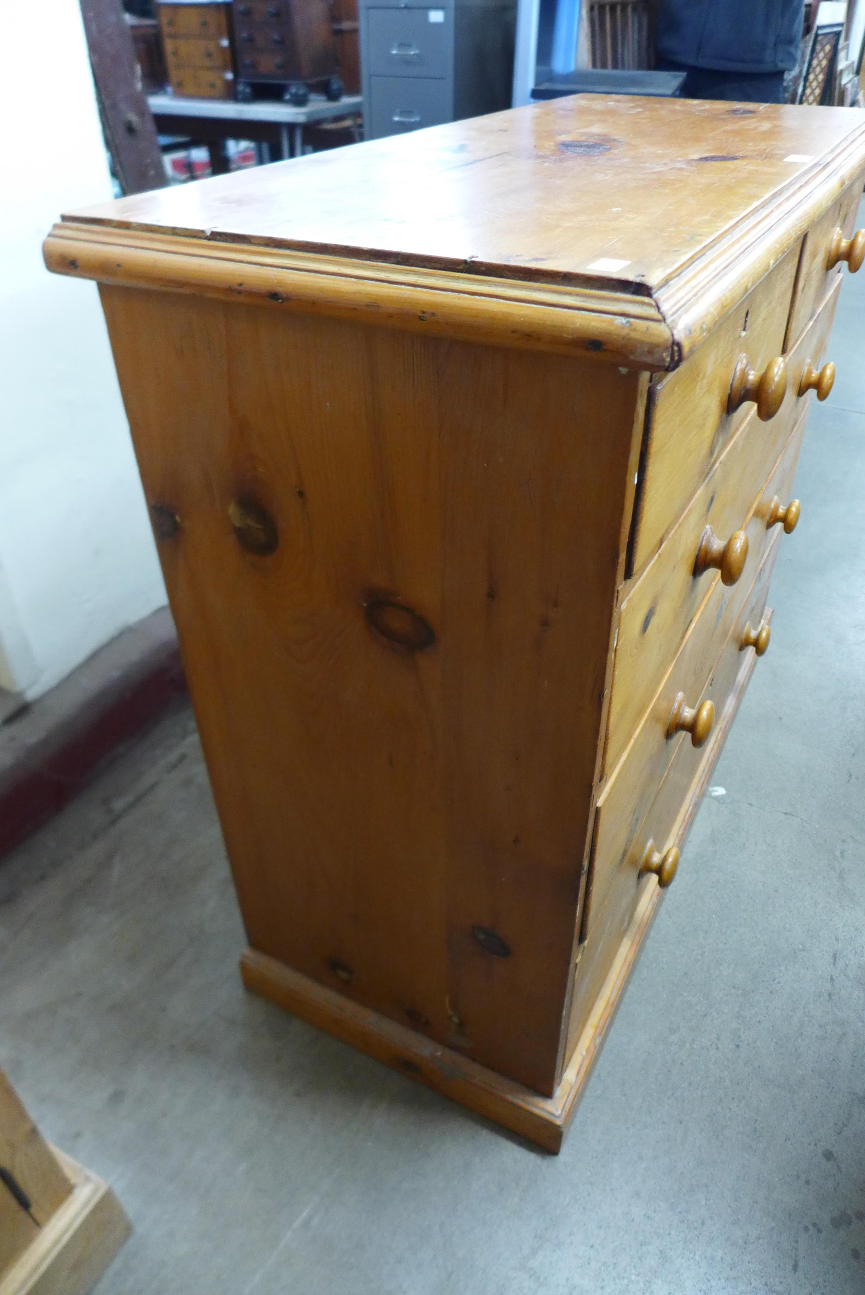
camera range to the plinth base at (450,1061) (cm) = 140
